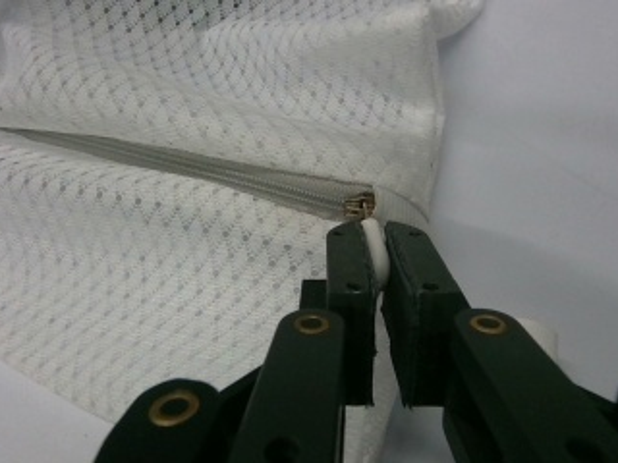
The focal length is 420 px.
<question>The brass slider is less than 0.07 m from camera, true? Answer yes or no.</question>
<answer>No</answer>
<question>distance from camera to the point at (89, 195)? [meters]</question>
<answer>0.170</answer>
